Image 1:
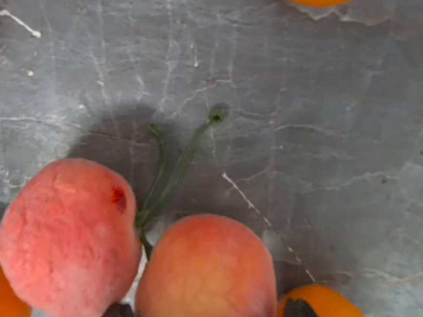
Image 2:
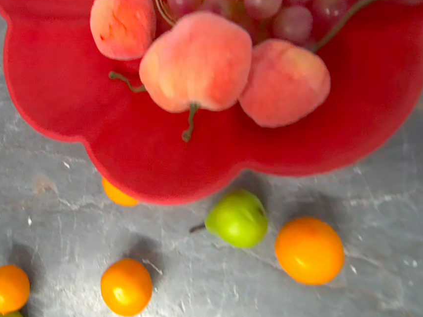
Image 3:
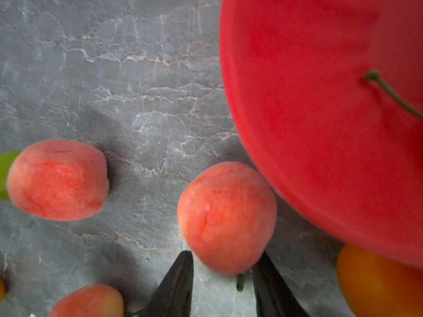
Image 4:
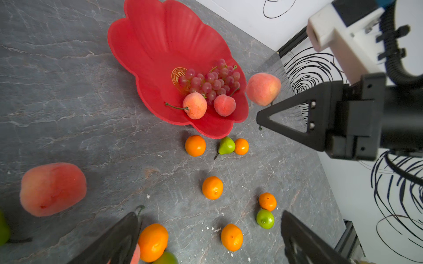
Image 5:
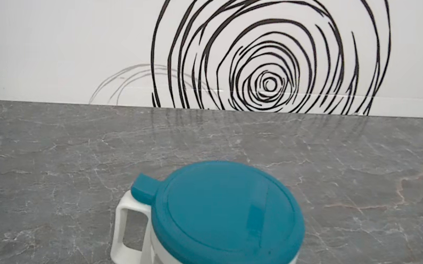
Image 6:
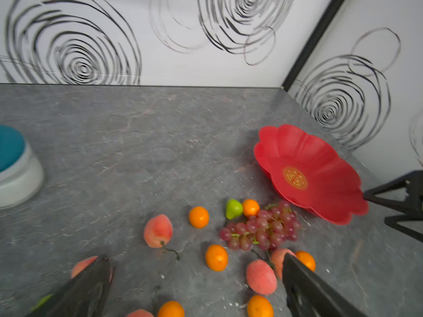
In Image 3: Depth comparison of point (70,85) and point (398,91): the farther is point (70,85).
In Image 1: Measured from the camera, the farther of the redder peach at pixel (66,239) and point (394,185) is point (394,185).
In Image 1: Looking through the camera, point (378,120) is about 4.3in away.
